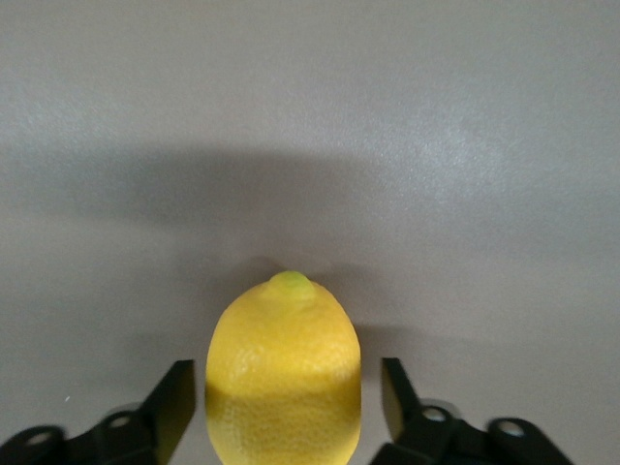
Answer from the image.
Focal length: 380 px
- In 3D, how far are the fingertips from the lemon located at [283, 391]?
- approx. 46mm
